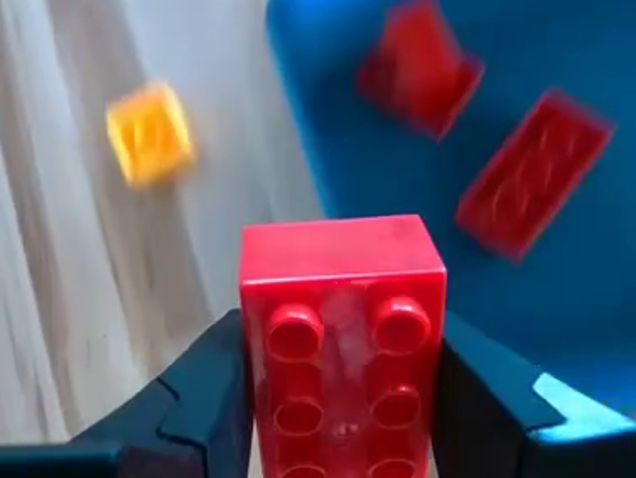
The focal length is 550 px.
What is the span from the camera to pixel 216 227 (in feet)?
0.877

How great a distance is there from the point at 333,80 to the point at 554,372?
0.167 meters

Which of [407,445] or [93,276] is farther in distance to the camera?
[93,276]

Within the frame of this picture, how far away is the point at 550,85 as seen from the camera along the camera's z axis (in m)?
0.262

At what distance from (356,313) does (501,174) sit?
18.1cm

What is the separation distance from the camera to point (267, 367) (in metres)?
0.086

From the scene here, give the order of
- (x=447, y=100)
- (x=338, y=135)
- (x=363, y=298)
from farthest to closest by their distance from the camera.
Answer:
1. (x=338, y=135)
2. (x=447, y=100)
3. (x=363, y=298)

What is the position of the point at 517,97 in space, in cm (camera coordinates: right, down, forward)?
(9.3, -6.6, 26.3)

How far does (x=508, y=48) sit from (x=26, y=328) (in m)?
0.275

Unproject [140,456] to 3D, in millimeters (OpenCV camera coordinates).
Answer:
(-14, 18, 43)

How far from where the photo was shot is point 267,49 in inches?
10.83

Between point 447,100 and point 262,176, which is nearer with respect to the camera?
point 447,100

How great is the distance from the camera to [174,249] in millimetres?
268

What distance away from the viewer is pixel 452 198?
260mm

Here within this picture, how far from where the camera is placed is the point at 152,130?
0.833 feet

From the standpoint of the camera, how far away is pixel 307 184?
26.6 cm

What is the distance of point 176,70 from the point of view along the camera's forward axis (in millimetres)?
277

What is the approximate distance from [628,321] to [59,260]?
0.887 feet

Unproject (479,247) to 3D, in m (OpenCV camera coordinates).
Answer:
(0.074, 0.004, 0.258)

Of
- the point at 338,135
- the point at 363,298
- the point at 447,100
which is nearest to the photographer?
the point at 363,298

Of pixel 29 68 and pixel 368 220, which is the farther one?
pixel 29 68

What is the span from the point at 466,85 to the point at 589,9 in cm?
8.0

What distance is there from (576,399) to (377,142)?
0.673 ft
